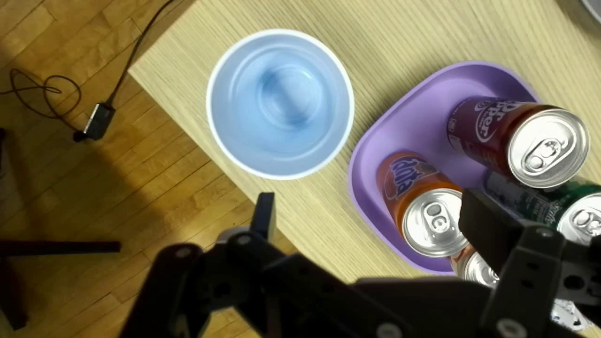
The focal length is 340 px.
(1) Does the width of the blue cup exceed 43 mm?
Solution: Yes
